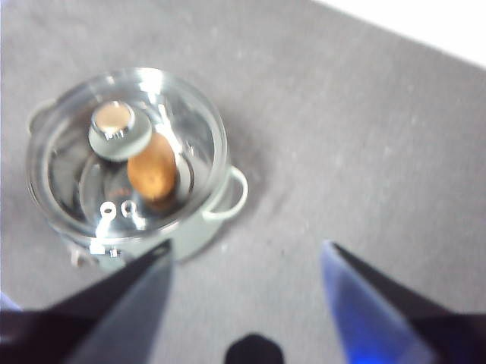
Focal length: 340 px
Planning a pinch grasp on the lid: how wide is it? Round it.
Roughly 24cm.

Between the orange-brown potato near [150, 170] and the lid near [127, 155], what's the distance? Round it.
Roughly 6cm.

Quick one: depth of the lid? Round it.
Roughly 38cm.

